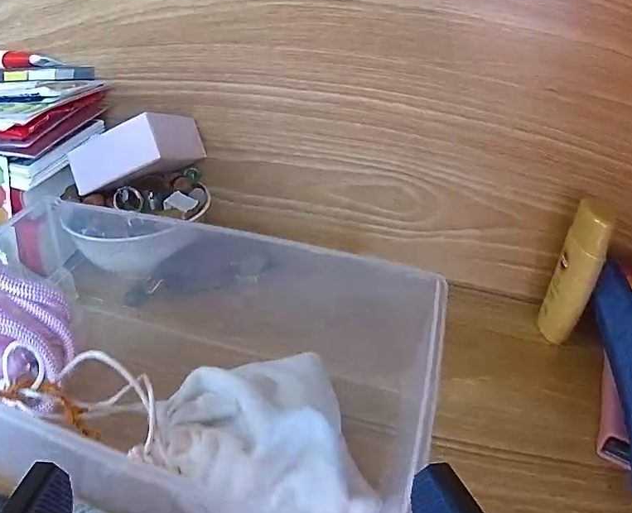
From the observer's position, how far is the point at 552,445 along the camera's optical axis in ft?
0.870

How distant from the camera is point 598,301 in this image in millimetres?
313

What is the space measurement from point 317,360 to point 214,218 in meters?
0.186

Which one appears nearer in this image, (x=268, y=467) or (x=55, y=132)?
(x=268, y=467)

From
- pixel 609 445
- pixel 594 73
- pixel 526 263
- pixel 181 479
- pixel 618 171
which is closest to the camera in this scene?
pixel 181 479

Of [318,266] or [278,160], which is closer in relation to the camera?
[318,266]

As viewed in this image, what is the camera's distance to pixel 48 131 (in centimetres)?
30.7

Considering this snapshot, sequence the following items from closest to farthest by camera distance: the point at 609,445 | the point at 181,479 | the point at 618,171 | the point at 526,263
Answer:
the point at 181,479 → the point at 609,445 → the point at 618,171 → the point at 526,263

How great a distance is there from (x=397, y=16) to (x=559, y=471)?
0.293 metres

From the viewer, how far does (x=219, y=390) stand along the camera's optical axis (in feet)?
0.702

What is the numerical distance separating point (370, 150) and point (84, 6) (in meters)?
0.247

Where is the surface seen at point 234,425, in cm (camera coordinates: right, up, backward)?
(-3.3, -7.0, -20.4)

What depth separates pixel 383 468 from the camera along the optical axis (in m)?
0.243

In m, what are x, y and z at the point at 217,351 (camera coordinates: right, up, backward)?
(-0.060, -0.058, -0.306)

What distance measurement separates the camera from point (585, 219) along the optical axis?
0.303 meters

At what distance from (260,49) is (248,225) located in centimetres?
14.1

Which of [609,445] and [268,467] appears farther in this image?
[609,445]

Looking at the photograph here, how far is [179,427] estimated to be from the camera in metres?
0.202

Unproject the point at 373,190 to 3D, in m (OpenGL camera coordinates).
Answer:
(0.043, 0.049, -0.376)

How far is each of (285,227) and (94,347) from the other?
0.572 ft

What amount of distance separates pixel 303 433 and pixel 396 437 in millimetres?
87

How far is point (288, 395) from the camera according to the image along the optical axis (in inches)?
8.46

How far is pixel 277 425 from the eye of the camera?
0.197 meters
